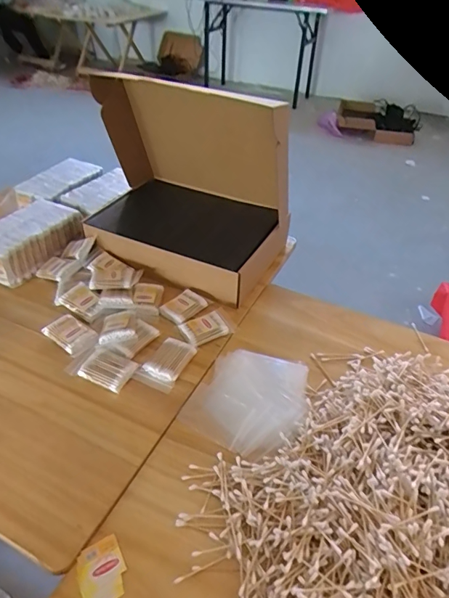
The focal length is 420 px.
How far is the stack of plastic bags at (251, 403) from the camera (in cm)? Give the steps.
Endpoints: (301, 363), (242, 458)
Physical span: about 16.6 cm
Span in pixels = sqrt((301 - 242)^2 + (458 - 363)^2) = 112 px
Distance from the camera = focal length * physical span / span in pixels = 420 * 16.6 / 112 = 62.3 cm
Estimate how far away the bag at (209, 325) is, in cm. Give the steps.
Endpoints: (184, 337), (228, 319)
Physical span: about 8.4 cm
Span in pixels = sqrt((228 - 184)^2 + (337 - 319)^2) = 48 px
Distance from the camera = focal length * physical span / span in pixels = 420 * 8.4 / 48 = 73.5 cm
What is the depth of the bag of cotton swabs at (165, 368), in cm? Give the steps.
Endpoints: (180, 340), (149, 386)
Physical span: about 8.9 cm
Span in pixels = sqrt((180 - 149)^2 + (386 - 340)^2) = 55 px
Distance from the camera = focal length * physical span / span in pixels = 420 * 8.9 / 55 = 68.0 cm
